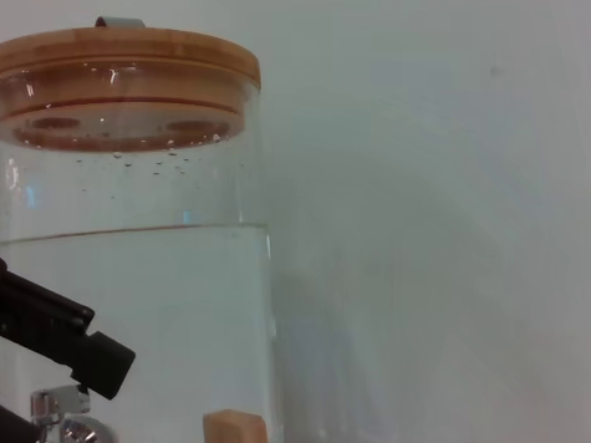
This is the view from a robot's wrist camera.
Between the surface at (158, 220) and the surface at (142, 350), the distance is 61 mm.
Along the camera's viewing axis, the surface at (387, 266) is 472 mm out.
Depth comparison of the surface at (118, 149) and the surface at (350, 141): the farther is the surface at (350, 141).
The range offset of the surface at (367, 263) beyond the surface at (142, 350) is 129 mm.
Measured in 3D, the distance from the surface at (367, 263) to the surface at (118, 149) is 186 mm.
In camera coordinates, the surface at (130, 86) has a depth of 357 mm.
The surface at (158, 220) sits 361 mm from the camera.
